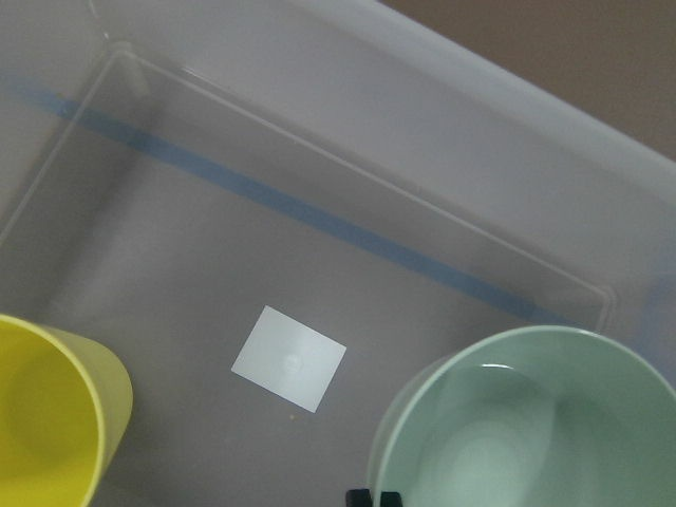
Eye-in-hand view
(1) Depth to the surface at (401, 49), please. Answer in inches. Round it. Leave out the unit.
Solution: 7
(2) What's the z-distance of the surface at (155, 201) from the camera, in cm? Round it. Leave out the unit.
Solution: 23
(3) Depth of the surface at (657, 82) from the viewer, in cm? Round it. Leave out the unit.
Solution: 29
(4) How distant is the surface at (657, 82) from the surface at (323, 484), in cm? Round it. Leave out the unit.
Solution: 29
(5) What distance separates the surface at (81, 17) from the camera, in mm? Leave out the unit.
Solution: 219
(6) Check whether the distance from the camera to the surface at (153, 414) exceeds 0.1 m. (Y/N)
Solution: Y
